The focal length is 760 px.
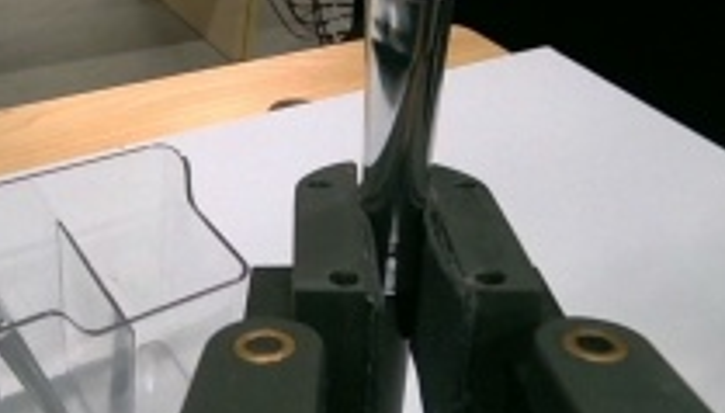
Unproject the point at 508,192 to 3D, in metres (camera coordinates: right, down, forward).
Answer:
(0.089, -0.009, 0.471)

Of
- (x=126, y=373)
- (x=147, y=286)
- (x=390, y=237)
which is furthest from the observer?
(x=147, y=286)

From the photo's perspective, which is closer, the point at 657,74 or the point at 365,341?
the point at 365,341

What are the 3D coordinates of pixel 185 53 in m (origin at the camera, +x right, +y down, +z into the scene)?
(-0.429, -0.370, 1.787)

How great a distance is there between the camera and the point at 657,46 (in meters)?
1.377

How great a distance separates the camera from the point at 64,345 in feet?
0.673

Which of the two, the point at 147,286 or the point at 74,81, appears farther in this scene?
the point at 74,81

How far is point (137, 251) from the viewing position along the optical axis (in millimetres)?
272

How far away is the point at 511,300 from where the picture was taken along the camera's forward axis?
0.080 meters

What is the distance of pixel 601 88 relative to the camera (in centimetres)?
61.8

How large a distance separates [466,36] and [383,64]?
2.111 ft

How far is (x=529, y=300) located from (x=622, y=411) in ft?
0.059

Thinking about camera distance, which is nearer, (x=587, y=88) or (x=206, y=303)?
(x=206, y=303)

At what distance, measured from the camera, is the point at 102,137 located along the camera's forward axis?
18.41 inches

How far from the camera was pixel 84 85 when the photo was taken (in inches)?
63.01

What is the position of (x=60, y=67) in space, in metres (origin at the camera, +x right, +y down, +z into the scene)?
(-0.675, -0.310, 1.629)

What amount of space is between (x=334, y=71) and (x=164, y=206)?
34.9cm

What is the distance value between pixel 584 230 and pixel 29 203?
12.62 inches

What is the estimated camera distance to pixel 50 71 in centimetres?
161.2

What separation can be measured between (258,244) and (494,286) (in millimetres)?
313

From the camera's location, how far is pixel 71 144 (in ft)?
1.491

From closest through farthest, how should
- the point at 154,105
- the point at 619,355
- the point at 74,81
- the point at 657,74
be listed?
the point at 619,355
the point at 154,105
the point at 657,74
the point at 74,81

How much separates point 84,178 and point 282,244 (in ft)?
0.495
